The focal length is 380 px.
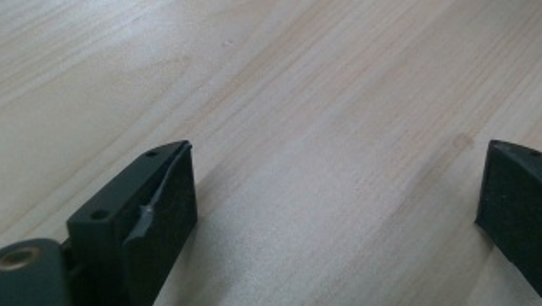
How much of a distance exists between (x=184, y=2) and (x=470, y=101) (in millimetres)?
111

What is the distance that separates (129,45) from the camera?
0.453ft

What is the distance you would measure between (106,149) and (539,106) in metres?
0.139

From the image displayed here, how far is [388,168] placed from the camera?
0.110 m

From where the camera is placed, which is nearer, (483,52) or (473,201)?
(473,201)

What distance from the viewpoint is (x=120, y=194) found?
0.071m

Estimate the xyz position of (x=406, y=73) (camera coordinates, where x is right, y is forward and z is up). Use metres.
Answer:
(0.047, 0.125, 0.027)

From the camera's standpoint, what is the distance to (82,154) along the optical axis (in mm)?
119

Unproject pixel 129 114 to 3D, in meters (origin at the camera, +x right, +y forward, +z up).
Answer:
(-0.046, 0.125, 0.012)

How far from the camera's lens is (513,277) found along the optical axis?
94 millimetres

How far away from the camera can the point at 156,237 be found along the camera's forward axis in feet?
0.244

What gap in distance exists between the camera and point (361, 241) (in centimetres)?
10.2

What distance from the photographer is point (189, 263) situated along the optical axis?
10.3 centimetres

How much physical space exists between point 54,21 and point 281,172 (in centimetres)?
10.6

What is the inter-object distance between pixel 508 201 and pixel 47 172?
12.4cm

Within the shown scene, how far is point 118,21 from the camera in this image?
0.473ft

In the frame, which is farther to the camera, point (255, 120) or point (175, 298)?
point (255, 120)

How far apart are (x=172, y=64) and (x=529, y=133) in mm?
120

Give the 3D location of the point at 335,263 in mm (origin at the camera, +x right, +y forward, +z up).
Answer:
(17, 100, -29)

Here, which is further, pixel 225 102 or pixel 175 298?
pixel 225 102
